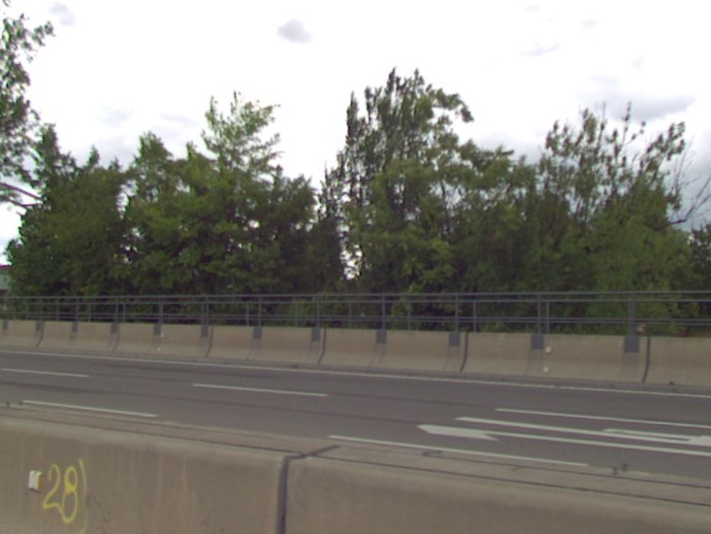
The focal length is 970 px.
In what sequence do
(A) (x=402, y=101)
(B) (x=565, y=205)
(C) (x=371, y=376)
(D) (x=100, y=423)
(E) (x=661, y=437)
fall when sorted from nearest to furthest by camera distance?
(E) (x=661, y=437), (D) (x=100, y=423), (C) (x=371, y=376), (B) (x=565, y=205), (A) (x=402, y=101)

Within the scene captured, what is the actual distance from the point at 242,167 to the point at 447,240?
6.79 meters

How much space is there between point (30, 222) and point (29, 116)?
53.8 feet

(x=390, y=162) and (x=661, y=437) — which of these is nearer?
(x=661, y=437)

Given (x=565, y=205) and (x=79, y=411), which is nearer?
(x=79, y=411)

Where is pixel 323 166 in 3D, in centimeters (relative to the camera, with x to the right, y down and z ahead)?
(-95, -281, 2805)

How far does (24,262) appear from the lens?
34409 millimetres

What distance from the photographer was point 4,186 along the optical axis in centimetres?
4835

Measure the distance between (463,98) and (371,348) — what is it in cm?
772

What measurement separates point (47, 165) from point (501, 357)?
68.1ft

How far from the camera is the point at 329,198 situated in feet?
92.5

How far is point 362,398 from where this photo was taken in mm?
14473

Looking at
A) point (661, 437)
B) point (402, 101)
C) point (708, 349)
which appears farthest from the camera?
point (402, 101)

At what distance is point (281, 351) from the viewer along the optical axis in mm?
21060

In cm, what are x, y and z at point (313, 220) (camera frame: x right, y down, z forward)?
(-142, -150, 3218)

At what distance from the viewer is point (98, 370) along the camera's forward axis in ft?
67.6

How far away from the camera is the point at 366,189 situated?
29080 millimetres

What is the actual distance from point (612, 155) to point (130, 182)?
1558cm

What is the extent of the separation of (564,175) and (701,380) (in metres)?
10.0

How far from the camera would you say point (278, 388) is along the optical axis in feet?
52.9

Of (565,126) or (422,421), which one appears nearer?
(422,421)

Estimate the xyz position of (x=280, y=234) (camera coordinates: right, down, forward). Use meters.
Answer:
(-2.31, -0.96, 29.43)

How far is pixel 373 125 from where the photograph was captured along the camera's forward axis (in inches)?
1212
